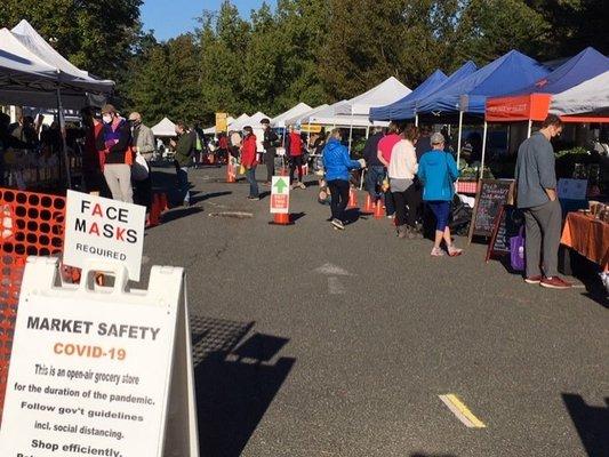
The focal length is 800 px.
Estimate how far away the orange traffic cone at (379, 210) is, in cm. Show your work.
Edges: (379, 199), (379, 219)
Real size ≈ 40.8 cm
Size in pixels = 219 - 199 = 20 px
Distance = focal length · real size / size in pixels = 800 · 40.8 / 20 = 1632.0 cm
